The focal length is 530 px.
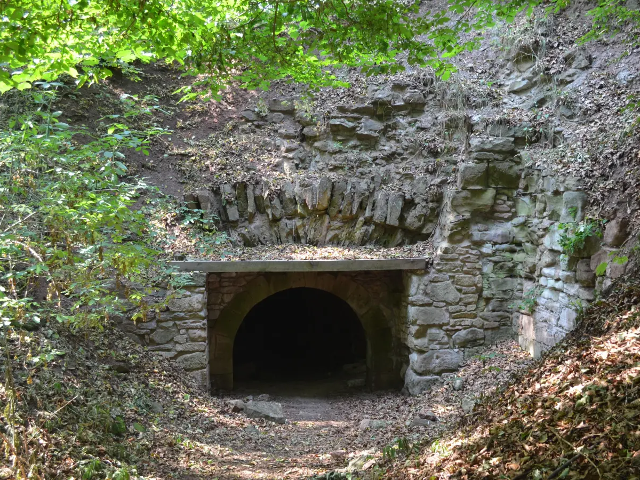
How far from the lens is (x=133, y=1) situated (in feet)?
9.26

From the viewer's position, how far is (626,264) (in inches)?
159

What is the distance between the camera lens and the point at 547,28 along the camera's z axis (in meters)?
7.31

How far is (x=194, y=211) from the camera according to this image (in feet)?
21.7

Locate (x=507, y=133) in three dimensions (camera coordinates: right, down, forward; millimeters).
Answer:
(2345, -1337, 6558)

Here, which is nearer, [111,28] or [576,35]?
[111,28]

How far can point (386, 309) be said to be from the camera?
7512 millimetres

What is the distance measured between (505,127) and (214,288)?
4252 millimetres

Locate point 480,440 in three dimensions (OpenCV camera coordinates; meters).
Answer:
(0.90, 1.12, 2.93)

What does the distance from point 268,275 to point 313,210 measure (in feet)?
3.49

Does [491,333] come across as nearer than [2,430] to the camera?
No

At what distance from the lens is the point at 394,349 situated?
7.53 m

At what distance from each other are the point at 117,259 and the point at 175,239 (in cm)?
281

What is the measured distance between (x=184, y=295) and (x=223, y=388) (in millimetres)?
1733

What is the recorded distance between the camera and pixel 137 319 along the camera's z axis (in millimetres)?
6064

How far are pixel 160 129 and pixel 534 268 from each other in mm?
4680

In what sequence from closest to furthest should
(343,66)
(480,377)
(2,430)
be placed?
1. (2,430)
2. (480,377)
3. (343,66)

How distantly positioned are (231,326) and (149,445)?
2.87 m

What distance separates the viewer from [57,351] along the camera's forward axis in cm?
348

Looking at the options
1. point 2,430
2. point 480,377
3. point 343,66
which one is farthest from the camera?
point 343,66

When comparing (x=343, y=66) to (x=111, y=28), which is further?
(x=343, y=66)

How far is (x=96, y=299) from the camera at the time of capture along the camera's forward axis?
396cm

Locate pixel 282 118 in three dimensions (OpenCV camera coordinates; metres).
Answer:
(-0.56, -1.83, 7.99)
